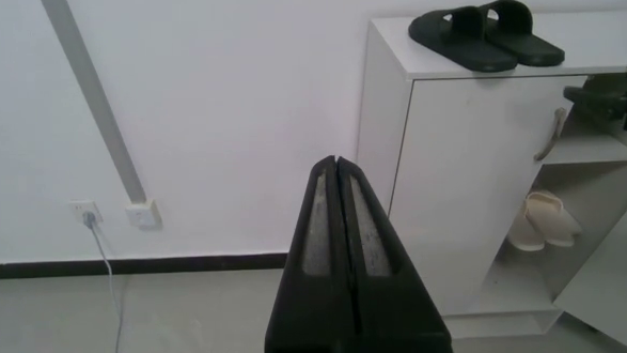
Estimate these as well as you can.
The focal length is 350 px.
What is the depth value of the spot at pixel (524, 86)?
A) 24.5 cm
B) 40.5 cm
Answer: B)
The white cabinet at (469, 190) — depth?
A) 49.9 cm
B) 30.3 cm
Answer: A)
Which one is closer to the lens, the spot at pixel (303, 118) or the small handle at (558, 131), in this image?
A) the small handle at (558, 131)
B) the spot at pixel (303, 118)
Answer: A)
